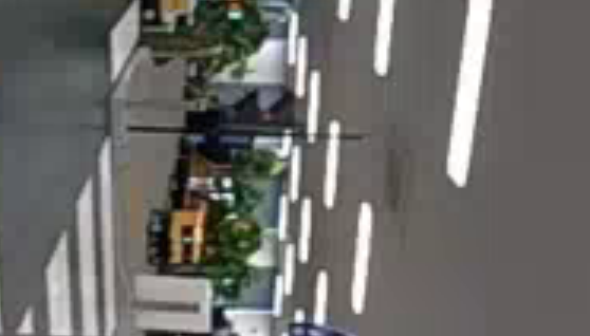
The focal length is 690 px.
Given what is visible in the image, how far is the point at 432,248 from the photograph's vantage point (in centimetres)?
518.8

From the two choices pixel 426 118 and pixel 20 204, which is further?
pixel 426 118

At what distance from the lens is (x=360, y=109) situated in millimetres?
7889

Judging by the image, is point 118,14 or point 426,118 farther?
point 118,14

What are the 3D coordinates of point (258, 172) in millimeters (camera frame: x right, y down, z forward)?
(-687, 67, 12423)

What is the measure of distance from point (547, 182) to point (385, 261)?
3321 millimetres

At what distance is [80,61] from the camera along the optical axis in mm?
5371

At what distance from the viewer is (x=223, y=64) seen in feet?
30.525

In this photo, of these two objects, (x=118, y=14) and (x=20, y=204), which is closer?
(x=20, y=204)

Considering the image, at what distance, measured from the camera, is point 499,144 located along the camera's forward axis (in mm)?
3992

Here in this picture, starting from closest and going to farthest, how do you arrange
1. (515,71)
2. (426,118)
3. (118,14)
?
(515,71)
(426,118)
(118,14)

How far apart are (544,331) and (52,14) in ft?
11.180

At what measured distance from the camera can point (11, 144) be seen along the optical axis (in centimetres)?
368.1

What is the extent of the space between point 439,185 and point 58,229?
2.740 metres

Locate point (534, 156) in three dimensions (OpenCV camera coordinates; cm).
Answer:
(114.4, -6.8, 355.2)

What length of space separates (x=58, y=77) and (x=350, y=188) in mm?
4495

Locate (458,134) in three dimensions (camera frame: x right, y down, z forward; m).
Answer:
(1.017, -0.226, 4.570)

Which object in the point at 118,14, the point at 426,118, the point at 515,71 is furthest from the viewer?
the point at 118,14

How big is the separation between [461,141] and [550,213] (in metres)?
1.220

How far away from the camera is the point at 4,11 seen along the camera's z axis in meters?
3.409

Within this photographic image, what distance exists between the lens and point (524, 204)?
12.045 ft

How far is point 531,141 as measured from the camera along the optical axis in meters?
3.574

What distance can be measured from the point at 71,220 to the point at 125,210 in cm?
247.3
